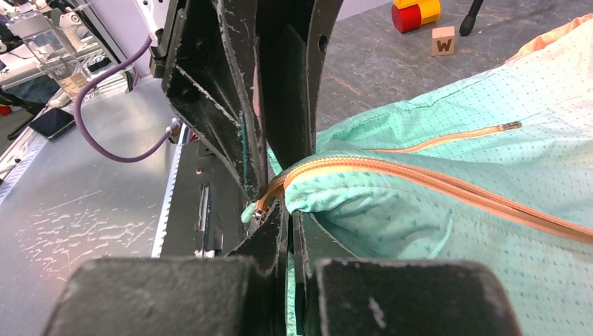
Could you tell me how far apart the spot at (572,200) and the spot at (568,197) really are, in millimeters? about 3 millimeters
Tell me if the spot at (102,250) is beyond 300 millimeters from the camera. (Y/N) Y
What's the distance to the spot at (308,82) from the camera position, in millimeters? about 157 millimeters
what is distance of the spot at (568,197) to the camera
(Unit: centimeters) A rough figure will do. about 23 centimeters
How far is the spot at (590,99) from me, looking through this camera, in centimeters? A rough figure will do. about 28 centimeters
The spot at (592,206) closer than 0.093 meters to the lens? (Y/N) N
